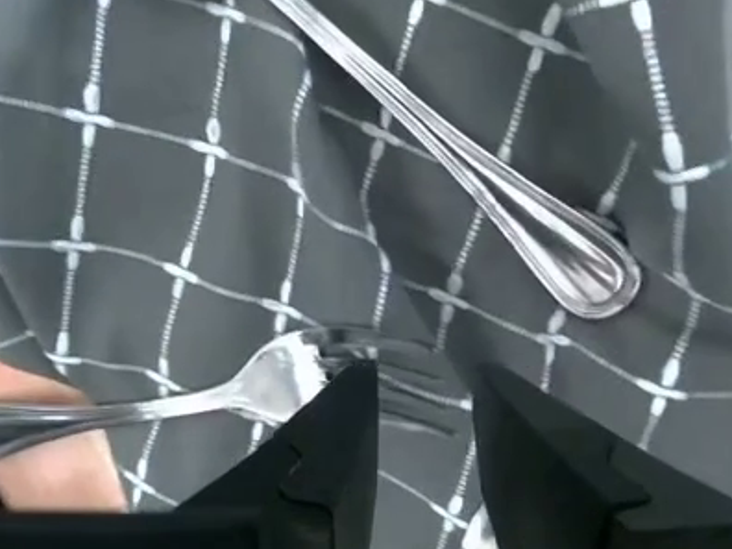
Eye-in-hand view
<question>Find the depth of the surface at (392,111).
A. 24.8 centimetres
B. 14.5 centimetres</question>
<answer>B. 14.5 centimetres</answer>
<question>What distance separates the surface at (13,165) from the camera?
A. 14.6 centimetres
B. 8.8 centimetres</question>
<answer>A. 14.6 centimetres</answer>
<question>What distance separates the surface at (403,239) from the camera?
A. 1.5 centimetres
B. 7.1 centimetres
C. 3.3 centimetres
D. 15.5 centimetres</question>
<answer>D. 15.5 centimetres</answer>
<question>What's the camera's distance to the surface at (89,287)?
A. 32.7 centimetres
B. 16.4 centimetres</question>
<answer>B. 16.4 centimetres</answer>
<question>How do the surface at (39,503) and the surface at (614,313) compare, which is closer to the camera?
A. the surface at (614,313)
B. the surface at (39,503)</question>
<answer>A. the surface at (614,313)</answer>
